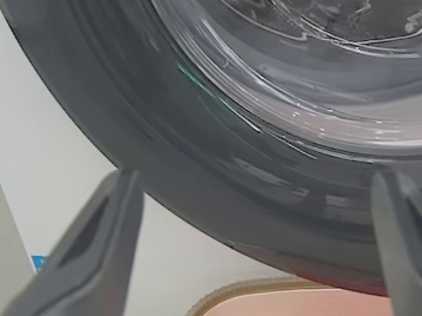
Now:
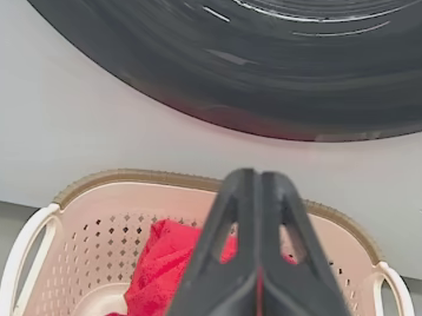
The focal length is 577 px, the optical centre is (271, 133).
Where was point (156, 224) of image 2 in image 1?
out of view
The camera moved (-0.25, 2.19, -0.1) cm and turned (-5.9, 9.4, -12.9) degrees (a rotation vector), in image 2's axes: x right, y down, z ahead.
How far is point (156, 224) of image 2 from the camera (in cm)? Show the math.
In image 1: out of view, so can't triangulate
Depth ≈ 50.1 cm
